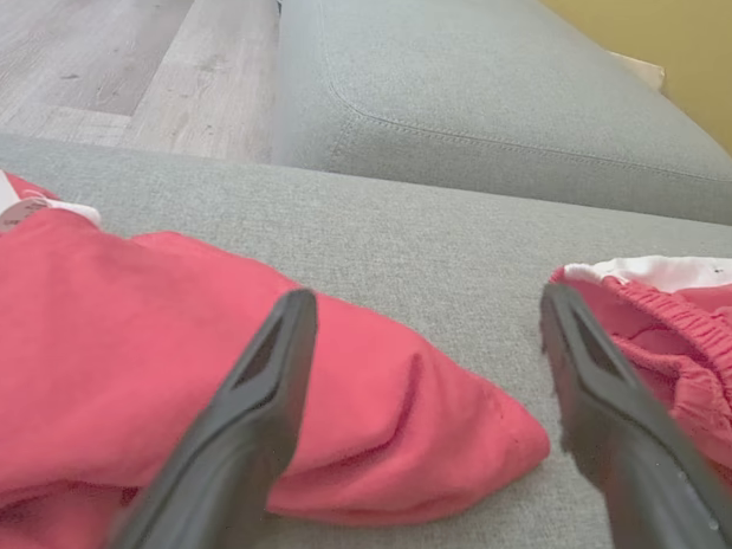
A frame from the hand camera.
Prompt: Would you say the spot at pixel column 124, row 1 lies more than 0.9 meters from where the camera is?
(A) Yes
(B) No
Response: (A)

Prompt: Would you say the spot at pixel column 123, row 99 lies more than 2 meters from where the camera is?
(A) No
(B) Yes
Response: (A)

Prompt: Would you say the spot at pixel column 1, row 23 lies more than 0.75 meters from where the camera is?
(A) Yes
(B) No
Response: (A)

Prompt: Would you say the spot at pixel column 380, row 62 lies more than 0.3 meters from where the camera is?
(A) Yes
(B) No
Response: (A)

